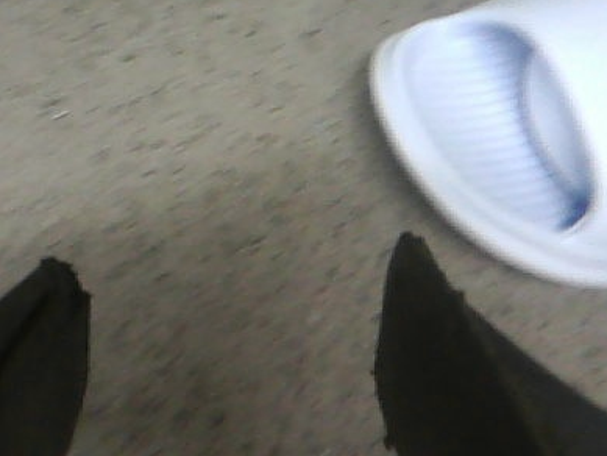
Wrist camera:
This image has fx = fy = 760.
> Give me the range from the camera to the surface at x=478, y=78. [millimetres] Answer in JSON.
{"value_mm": 248}
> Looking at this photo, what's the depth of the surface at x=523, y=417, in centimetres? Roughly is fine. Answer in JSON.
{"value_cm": 8}
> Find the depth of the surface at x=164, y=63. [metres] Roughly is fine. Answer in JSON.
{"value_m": 0.26}
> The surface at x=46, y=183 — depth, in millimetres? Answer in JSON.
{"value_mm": 240}
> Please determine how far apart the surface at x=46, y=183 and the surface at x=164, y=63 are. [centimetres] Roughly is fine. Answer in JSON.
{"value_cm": 6}
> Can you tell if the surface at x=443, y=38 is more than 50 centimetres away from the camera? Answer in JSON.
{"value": false}
